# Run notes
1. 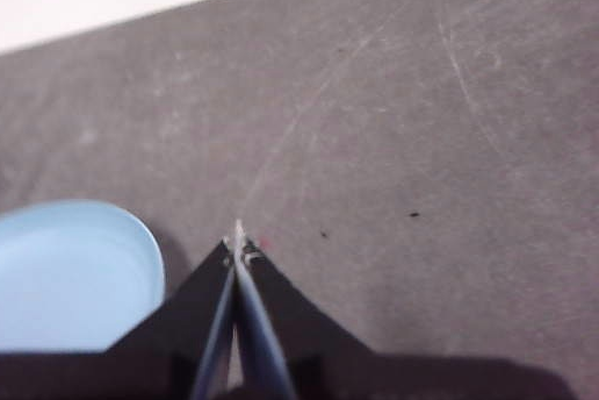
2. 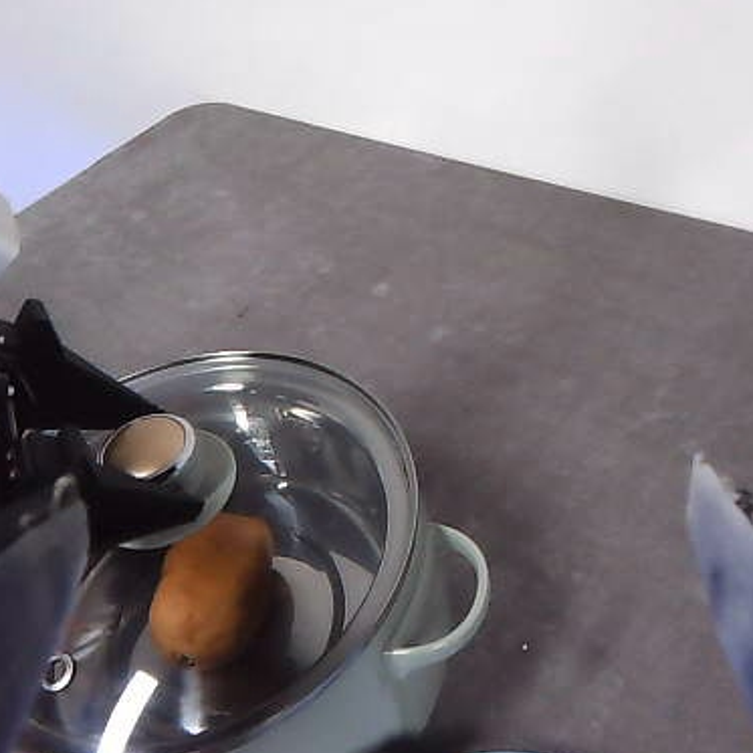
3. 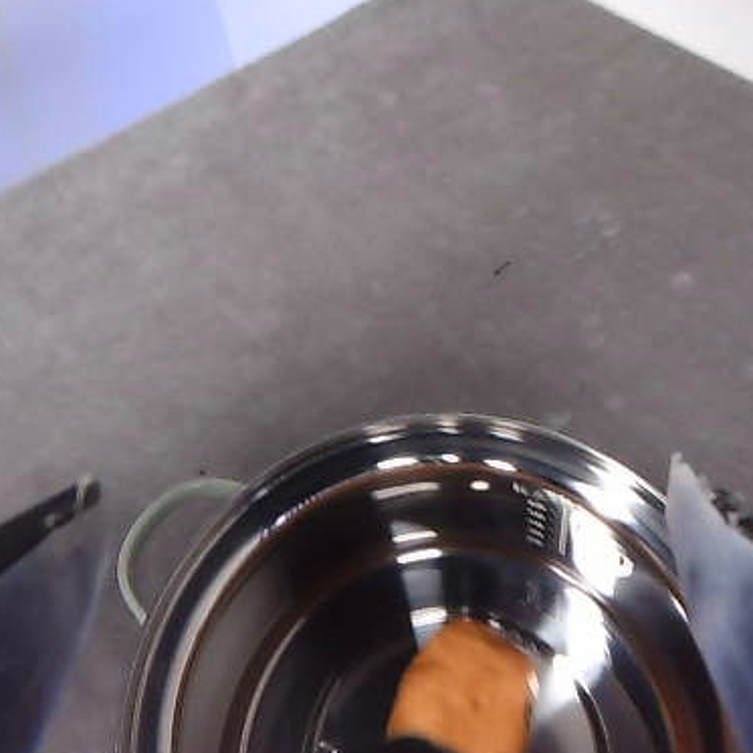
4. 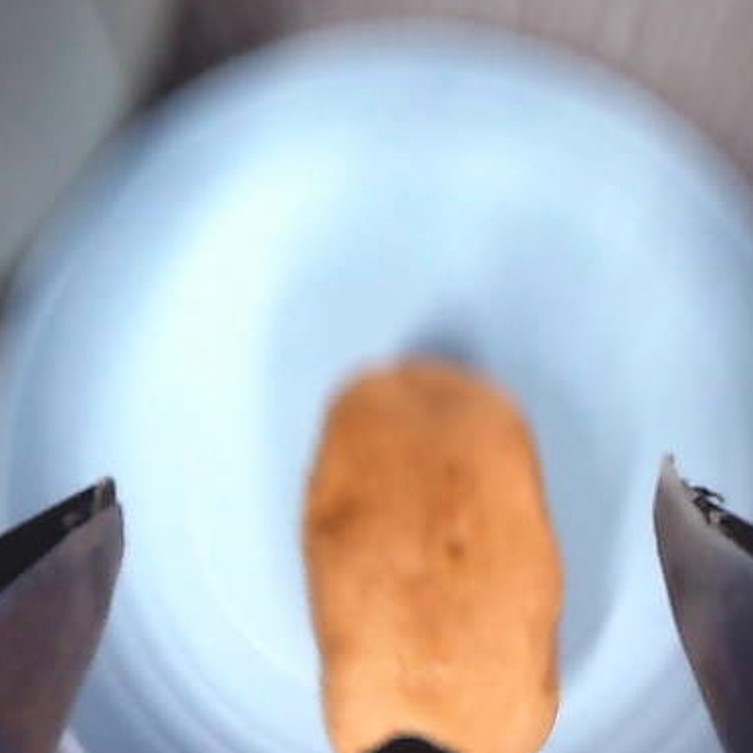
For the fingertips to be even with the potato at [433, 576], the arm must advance 31 millimetres.
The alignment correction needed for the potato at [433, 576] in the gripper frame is 8 millimetres to the right and 35 millimetres down.
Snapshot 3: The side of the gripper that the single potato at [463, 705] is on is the right.
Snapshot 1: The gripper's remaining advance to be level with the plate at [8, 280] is 169 millimetres.
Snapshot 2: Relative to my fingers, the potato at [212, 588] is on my left.
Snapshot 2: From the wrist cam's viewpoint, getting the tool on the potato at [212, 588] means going down.
